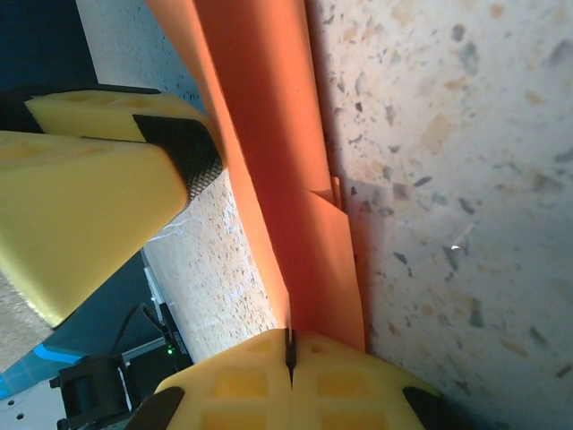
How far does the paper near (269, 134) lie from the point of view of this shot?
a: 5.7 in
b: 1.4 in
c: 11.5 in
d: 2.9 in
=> d
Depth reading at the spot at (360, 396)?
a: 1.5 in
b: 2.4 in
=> b
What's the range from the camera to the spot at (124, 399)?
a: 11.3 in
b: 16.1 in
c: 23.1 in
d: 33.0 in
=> b
